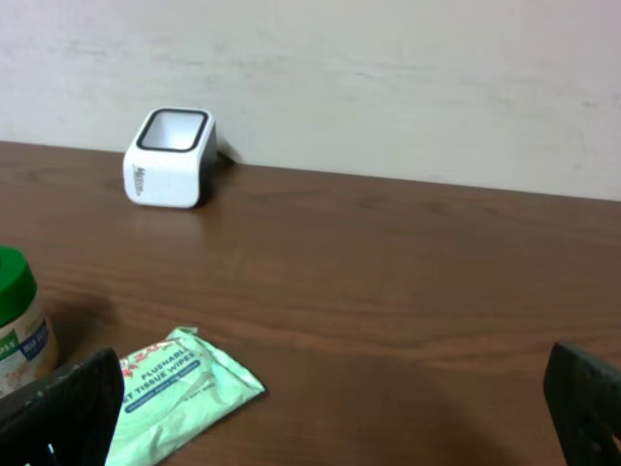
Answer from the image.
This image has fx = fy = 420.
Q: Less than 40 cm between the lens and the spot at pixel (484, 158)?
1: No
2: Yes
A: 1
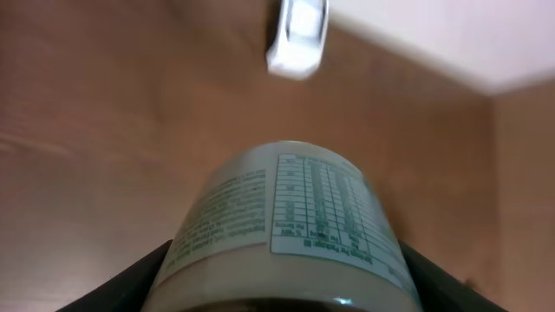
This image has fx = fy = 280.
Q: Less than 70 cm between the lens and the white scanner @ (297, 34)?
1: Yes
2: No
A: 1
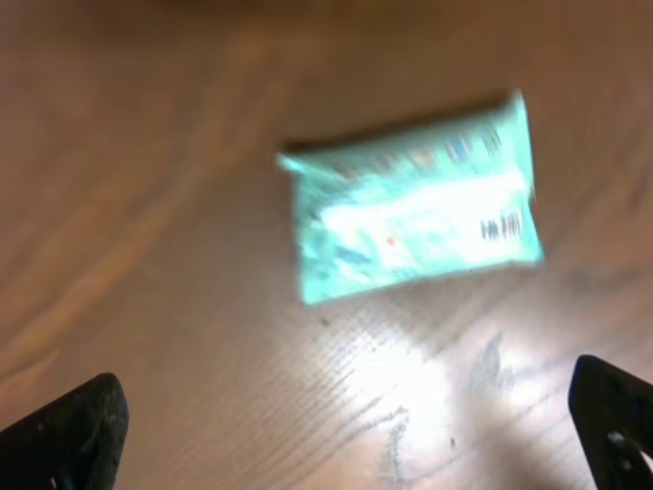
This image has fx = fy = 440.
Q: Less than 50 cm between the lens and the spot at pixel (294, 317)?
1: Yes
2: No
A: 1
